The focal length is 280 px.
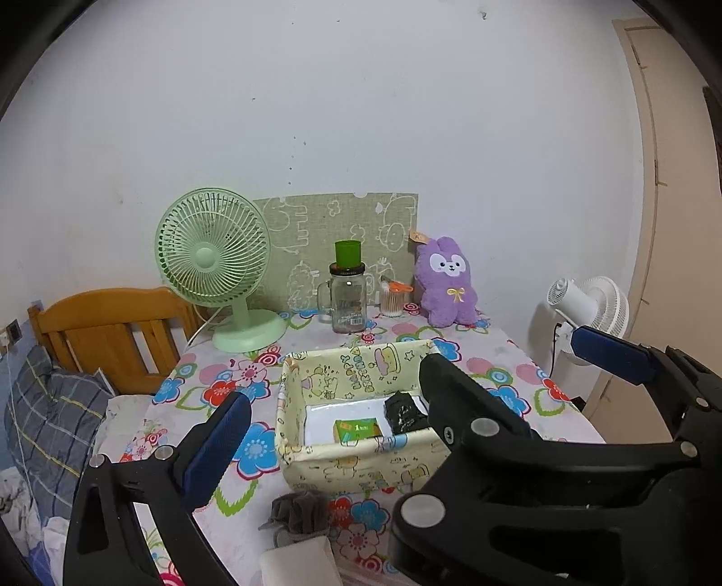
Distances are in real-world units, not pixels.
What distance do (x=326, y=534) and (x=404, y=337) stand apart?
0.42 m

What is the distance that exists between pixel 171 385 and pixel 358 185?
1.886 ft

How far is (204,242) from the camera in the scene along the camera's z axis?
1.227ft

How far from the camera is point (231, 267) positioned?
1.349 ft

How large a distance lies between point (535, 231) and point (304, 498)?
2.804 feet

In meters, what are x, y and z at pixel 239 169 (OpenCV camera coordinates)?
(-0.285, -0.334, 0.528)

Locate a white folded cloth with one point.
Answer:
(300, 564)

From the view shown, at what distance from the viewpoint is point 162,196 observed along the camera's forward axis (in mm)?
509

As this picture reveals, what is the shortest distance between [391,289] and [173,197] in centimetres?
58.0

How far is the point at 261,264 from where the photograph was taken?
44.5cm

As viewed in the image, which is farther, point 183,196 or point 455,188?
point 455,188

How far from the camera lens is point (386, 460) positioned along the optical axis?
0.759ft

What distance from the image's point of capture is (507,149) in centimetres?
57.6

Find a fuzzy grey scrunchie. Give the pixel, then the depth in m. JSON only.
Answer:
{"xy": [300, 510], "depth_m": 0.196}

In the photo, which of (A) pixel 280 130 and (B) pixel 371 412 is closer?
(B) pixel 371 412

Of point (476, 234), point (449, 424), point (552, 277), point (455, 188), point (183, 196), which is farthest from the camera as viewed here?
point (552, 277)

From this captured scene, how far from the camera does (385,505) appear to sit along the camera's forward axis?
9.59 inches

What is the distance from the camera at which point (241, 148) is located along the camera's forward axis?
1.659ft

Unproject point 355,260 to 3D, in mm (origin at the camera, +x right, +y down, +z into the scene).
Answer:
(-16, -106, 531)
